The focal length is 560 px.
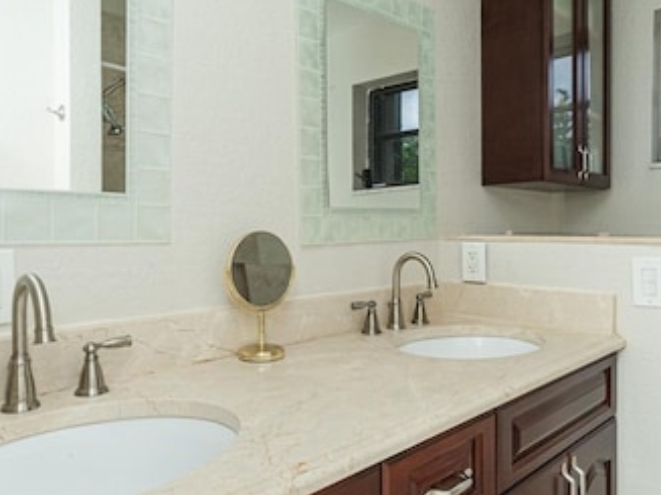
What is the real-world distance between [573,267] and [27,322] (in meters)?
1.32

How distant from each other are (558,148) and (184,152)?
141 cm

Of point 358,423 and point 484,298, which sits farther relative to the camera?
point 484,298

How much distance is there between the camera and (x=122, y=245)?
3.64 feet

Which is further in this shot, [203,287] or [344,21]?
[344,21]

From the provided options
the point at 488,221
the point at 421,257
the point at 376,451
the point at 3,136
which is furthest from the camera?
the point at 488,221

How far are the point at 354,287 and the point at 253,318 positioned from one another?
1.24 feet

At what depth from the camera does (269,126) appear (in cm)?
137

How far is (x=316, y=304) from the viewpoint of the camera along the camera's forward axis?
58.4 inches

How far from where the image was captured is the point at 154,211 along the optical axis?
1154mm

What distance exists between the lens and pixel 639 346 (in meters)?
1.42

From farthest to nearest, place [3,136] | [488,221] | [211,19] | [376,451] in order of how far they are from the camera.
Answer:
[488,221] → [211,19] → [3,136] → [376,451]

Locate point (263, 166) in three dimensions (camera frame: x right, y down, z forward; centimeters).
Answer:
(-16, -20, 136)

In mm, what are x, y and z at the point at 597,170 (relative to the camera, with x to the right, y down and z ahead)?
(1108, -320, 2253)

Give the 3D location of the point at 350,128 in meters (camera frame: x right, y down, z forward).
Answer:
(0.06, -0.34, 1.57)

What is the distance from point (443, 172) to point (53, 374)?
1.36 meters

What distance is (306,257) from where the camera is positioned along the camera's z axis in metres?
1.47

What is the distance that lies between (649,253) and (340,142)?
0.86 m

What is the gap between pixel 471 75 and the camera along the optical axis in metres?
2.03

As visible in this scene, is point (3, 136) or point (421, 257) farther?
point (421, 257)

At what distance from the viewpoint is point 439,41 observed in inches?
74.3

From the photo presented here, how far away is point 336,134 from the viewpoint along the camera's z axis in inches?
60.2

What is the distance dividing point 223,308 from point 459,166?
1.10 metres
